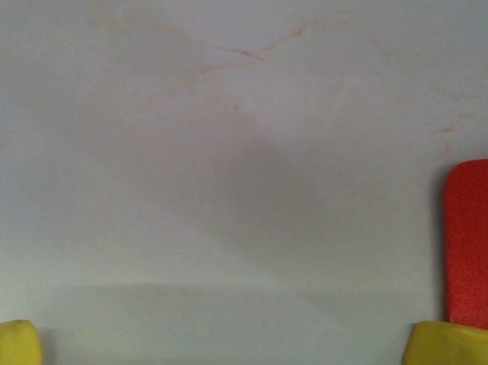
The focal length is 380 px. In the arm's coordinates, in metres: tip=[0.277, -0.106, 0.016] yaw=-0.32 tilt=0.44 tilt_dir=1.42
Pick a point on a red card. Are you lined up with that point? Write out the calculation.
Red card: pixel (478, 184)
Going straight down, the gripper lands at: (227, 335)
Error right in the picture ≈ 0.059 m
Error up in the picture ≈ 0.038 m
Picture right, in the arm's axes = (cos(yaw), sin(yaw)) = (cos(-0.32), sin(-0.32)) = (0.949, -0.315)
Picture up, in the arm's axes = (-sin(yaw), cos(yaw)) = (0.315, 0.949)
Move = error right * picture right + error up * picture up = 0.059 * (0.949, -0.315) + 0.038 * (0.315, 0.949) = (0.068, 0.017) m
New position = tip + move = (0.277, -0.106) + (0.068, 0.017) = (0.345, -0.089) m
Distance to move = sqrt(0.068^2 + 0.017^2) = 0.070 m
Lined up (within 0.02 m)? 0.070 >= 0.02, so no
